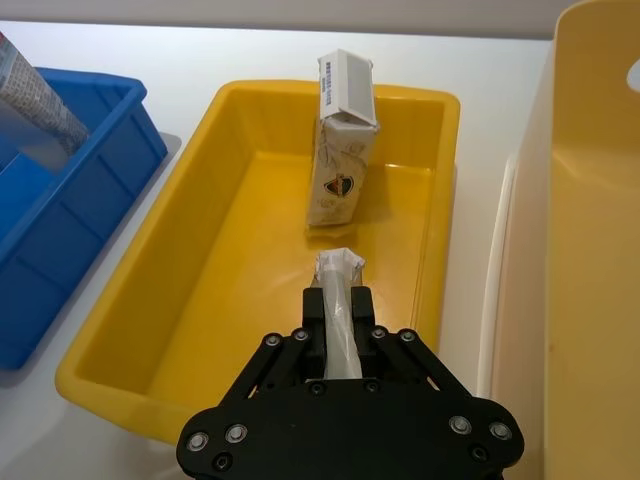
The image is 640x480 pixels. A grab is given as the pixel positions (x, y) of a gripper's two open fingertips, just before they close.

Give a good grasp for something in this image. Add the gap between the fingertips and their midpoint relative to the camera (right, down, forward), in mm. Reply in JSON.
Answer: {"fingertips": [[307, 125], [392, 114]], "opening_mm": 54, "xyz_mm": [18, -75, 248]}

